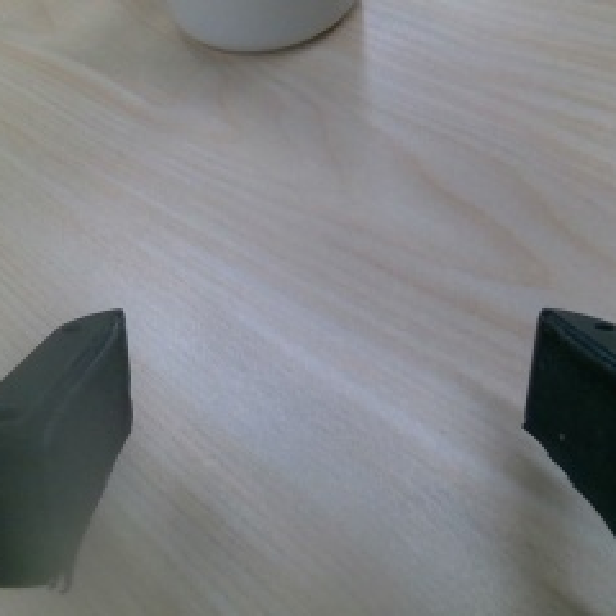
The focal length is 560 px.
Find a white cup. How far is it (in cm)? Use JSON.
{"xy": [239, 32], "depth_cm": 18.0}
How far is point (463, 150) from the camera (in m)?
0.156
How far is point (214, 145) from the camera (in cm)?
17.0
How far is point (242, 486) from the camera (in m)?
0.117
